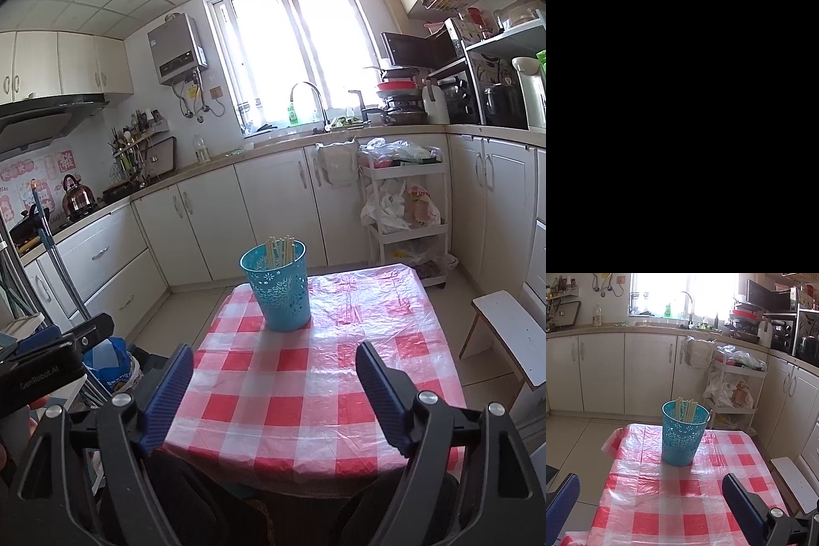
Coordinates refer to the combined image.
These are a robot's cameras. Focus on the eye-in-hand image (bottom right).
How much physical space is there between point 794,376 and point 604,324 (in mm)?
1677

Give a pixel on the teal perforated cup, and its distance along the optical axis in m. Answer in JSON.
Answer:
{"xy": [683, 437], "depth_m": 0.443}

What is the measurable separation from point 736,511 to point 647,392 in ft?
4.287

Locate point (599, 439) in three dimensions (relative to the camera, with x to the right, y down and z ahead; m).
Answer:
(-0.600, 0.219, 1.174)

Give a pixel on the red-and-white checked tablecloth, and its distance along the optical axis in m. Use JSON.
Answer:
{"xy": [669, 514], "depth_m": 0.347}

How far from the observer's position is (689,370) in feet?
4.246

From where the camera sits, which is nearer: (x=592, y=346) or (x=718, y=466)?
(x=718, y=466)

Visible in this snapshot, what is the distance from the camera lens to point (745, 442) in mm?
662

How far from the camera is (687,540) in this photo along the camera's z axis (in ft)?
0.955

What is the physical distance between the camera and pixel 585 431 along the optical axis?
1230mm

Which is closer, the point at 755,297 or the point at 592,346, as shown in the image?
the point at 592,346

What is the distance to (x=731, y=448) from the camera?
2.044 feet

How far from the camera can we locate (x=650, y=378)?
1.298 m

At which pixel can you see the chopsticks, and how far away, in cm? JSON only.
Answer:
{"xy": [686, 410], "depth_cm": 53.0}

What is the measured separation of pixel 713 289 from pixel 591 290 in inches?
49.59

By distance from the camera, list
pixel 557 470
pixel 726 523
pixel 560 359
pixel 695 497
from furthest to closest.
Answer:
pixel 560 359
pixel 557 470
pixel 695 497
pixel 726 523

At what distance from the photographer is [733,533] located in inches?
12.44

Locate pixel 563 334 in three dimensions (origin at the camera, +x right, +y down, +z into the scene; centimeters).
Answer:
(-88.1, -61.0, 104.2)

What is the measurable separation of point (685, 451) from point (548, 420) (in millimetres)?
1428

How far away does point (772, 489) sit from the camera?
451mm
